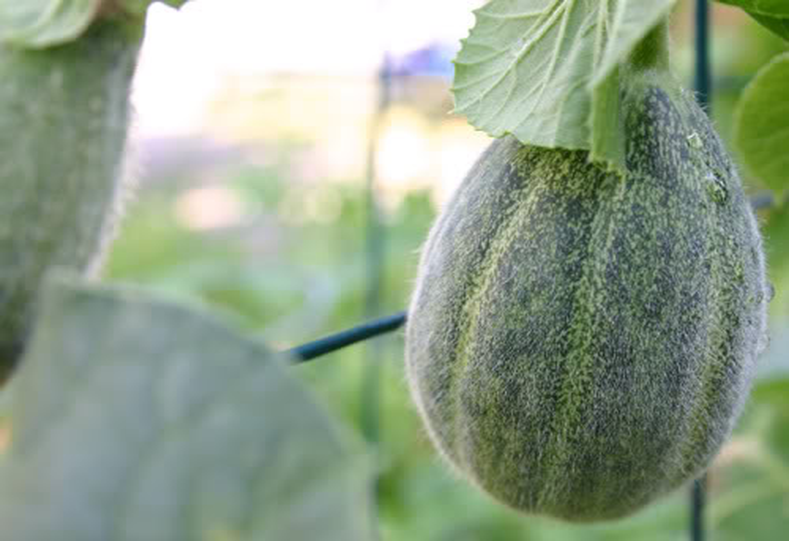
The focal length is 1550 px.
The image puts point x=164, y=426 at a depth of 0.25 m.
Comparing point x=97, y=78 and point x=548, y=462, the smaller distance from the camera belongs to point x=548, y=462.
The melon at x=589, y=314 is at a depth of 0.35 m.
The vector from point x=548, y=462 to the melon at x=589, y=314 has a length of 0.04 m.
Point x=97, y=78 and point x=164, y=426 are 0.22 m apart.
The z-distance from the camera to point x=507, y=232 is 0.36 m.
